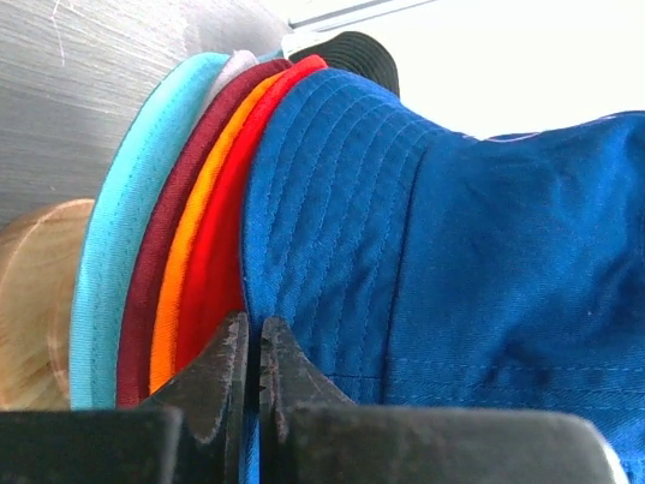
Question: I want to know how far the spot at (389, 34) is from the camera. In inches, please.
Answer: In camera coordinates, the spot at (389, 34) has a depth of 32.7 inches.

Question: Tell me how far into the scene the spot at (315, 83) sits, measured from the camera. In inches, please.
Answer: Measured from the camera, the spot at (315, 83) is 7.3 inches away.

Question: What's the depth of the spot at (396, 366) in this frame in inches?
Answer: The camera is separated from the spot at (396, 366) by 5.9 inches.

